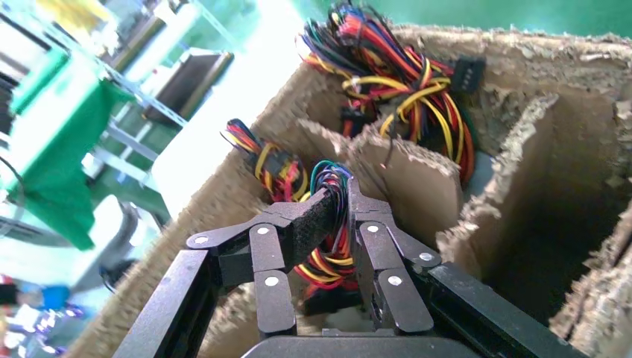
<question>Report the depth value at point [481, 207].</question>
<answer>16.7 cm</answer>
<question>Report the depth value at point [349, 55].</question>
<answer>23.3 cm</answer>
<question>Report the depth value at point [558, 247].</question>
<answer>27.1 cm</answer>
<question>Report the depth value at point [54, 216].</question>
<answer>134.2 cm</answer>
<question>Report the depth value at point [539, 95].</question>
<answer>18.2 cm</answer>
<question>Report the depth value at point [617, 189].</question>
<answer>19.9 cm</answer>
